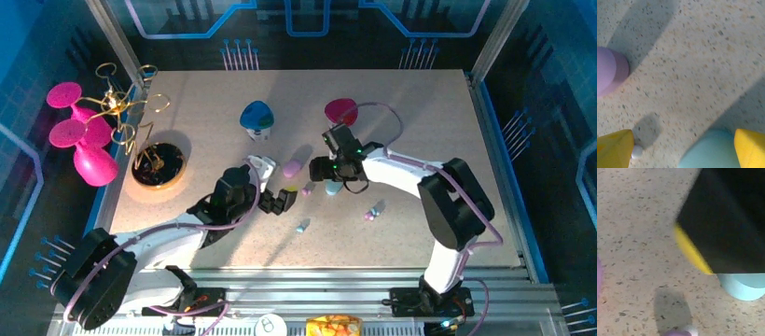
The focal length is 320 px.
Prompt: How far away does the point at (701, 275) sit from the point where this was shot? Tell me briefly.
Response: The camera is 0.259 metres from the point at (701, 275).

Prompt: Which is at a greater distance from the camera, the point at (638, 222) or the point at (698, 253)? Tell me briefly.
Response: My answer is the point at (638, 222).

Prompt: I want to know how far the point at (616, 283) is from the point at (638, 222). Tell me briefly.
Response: Straight line: 0.067 metres.

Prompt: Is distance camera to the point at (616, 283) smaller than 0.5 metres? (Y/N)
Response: Y

